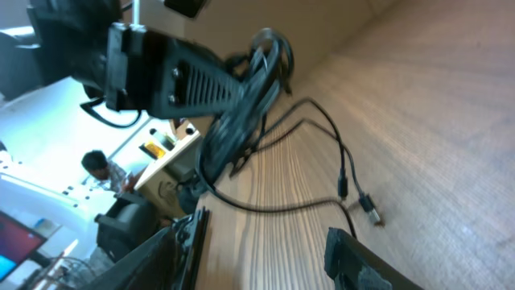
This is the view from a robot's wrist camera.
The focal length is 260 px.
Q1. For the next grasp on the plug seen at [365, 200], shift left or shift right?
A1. right

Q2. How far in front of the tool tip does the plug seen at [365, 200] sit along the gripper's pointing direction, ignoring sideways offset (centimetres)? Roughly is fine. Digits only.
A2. 17

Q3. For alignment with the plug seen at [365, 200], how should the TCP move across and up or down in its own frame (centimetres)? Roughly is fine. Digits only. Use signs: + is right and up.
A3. (13, -11)

